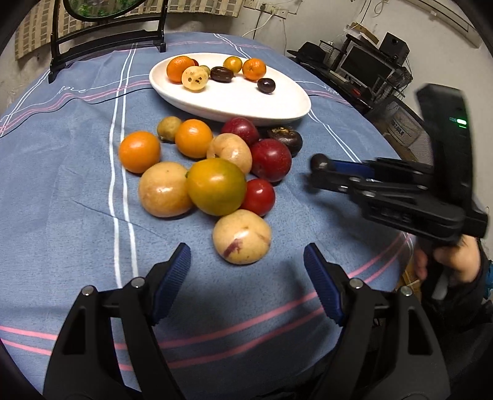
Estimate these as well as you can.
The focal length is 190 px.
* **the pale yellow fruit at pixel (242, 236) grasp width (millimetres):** 39
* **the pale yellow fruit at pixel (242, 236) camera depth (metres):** 0.11
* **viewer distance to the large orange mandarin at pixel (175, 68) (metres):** 0.22
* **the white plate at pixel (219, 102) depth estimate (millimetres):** 240
